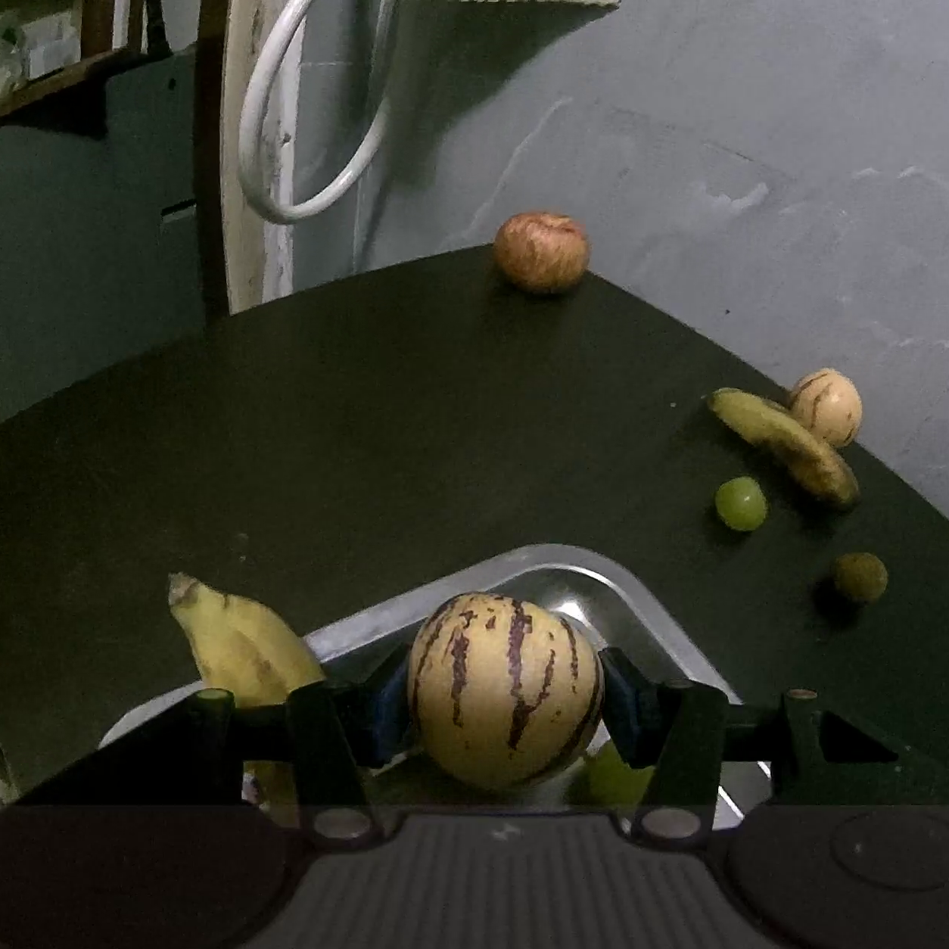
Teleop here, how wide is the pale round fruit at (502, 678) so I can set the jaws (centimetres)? 4.7
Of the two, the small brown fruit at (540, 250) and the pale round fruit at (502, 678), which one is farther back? small brown fruit
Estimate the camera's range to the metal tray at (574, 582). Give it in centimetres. 20.8
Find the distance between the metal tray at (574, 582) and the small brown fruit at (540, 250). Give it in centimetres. 24.6
